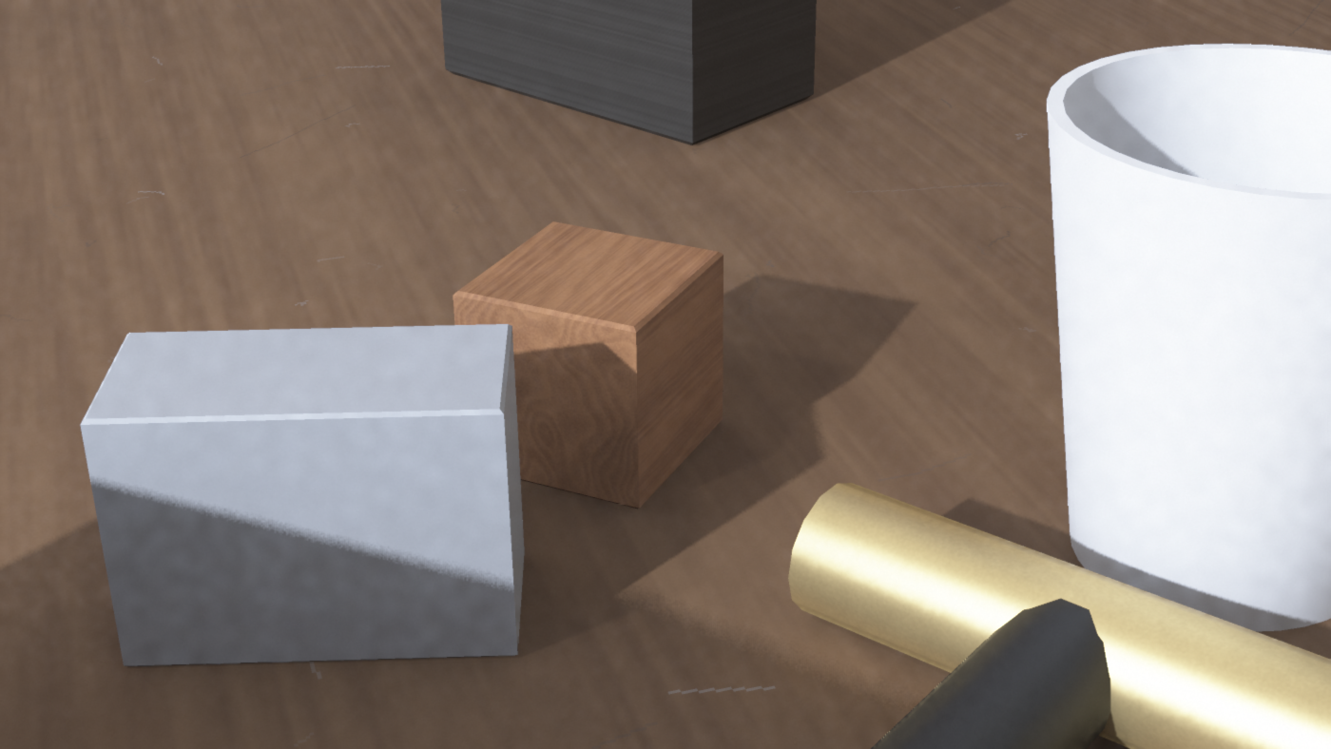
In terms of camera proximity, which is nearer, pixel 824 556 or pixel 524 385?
pixel 824 556

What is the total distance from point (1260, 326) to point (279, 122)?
396 millimetres

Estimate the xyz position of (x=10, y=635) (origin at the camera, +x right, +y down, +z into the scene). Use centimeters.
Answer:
(-12.9, 5.1, 35.9)

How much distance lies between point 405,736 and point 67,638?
0.252 ft

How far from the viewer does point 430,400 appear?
1.080 ft

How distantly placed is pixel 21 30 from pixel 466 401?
1.555ft

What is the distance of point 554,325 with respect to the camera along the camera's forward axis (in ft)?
1.267

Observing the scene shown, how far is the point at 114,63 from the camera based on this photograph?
68.6 centimetres

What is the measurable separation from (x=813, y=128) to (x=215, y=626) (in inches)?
12.93

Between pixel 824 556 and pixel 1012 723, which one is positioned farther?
pixel 824 556

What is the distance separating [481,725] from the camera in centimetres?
33.2

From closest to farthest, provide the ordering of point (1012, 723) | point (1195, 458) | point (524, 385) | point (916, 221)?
point (1012, 723) < point (1195, 458) < point (524, 385) < point (916, 221)

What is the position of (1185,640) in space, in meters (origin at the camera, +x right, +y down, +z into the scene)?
(0.088, 0.045, 0.310)

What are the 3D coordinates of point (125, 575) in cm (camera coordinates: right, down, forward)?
(-10.0, 3.7, 33.9)

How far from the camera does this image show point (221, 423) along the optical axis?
325 mm

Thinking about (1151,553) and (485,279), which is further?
(485,279)

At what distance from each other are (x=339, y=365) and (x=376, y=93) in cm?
32.7

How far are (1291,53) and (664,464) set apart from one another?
0.158 m

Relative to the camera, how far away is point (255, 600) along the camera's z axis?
34.2 centimetres

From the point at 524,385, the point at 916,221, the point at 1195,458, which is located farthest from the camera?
the point at 916,221

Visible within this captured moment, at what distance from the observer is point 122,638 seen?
34.5cm

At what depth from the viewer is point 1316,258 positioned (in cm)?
30.7

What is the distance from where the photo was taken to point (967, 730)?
29.0 centimetres
